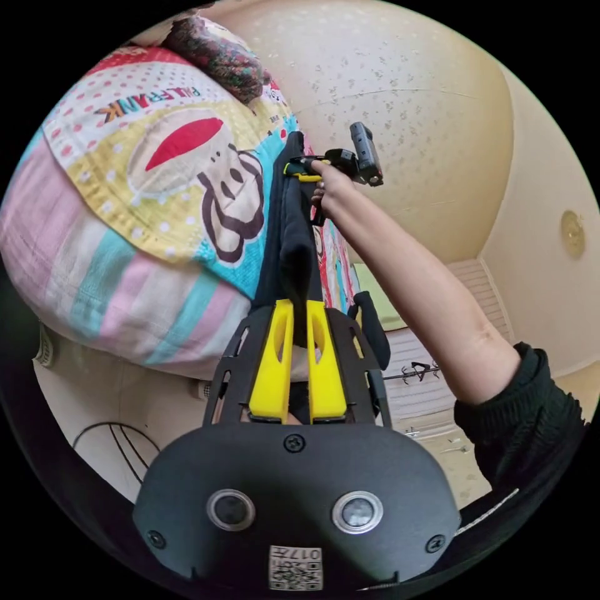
Between the spot at <447, 396> and the spot at <322, 370>, the one that lies farther from the camera is the spot at <447, 396>.
The spot at <447, 396> lies at a distance from the spot at <171, 334> of about 3067 millimetres.
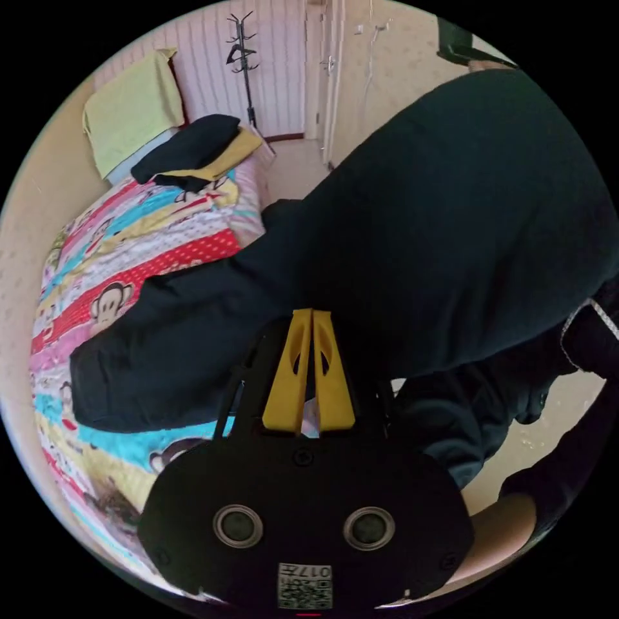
Between the spot at <178, 242> and the spot at <284, 206>, the one that lies farther from the camera is the spot at <284, 206>.
The spot at <178, 242> lies at a distance from the spot at <175, 231> of about 55 millimetres.
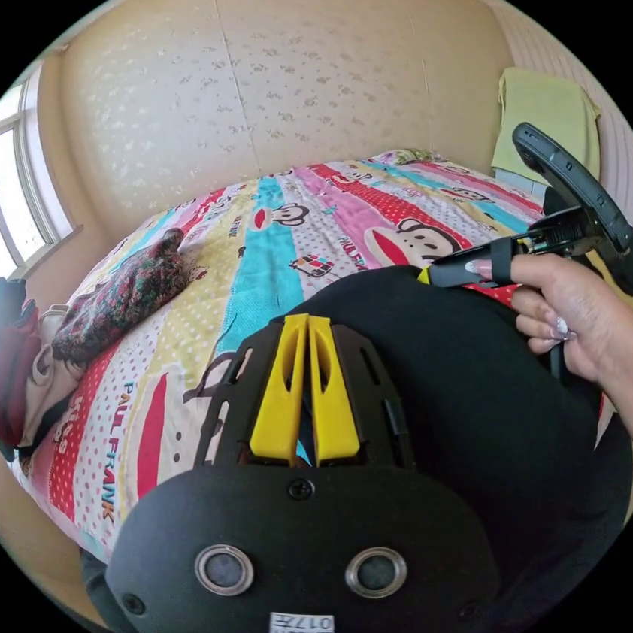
Between the spot at <362, 511> and the spot at <145, 198>, the one that lies farther from the camera is the spot at <145, 198>.
The spot at <362, 511> lies at a distance from the spot at <297, 189> of about 1072 millimetres.
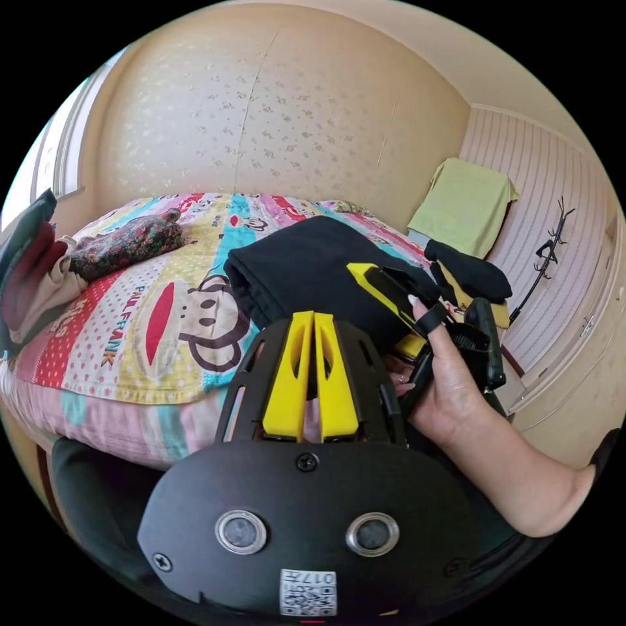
Between the spot at <288, 195> and the spot at <170, 381>, the one that lies farther from the camera is the spot at <288, 195>.
The spot at <413, 195> lies at a distance from the spot at <333, 207> of about 1310 millimetres.
